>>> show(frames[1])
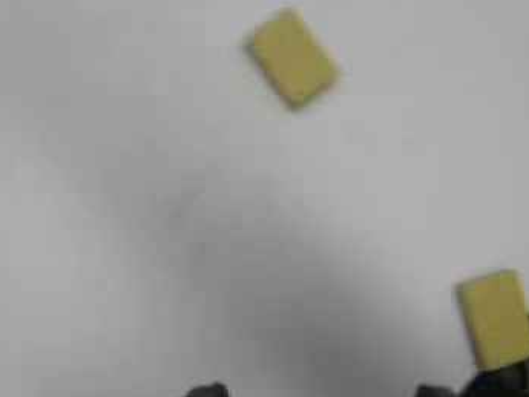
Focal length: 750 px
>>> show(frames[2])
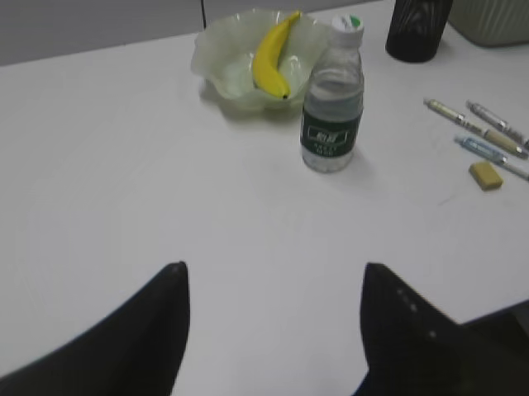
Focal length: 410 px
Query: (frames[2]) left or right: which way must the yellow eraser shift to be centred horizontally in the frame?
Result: left
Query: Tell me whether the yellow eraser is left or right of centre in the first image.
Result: right
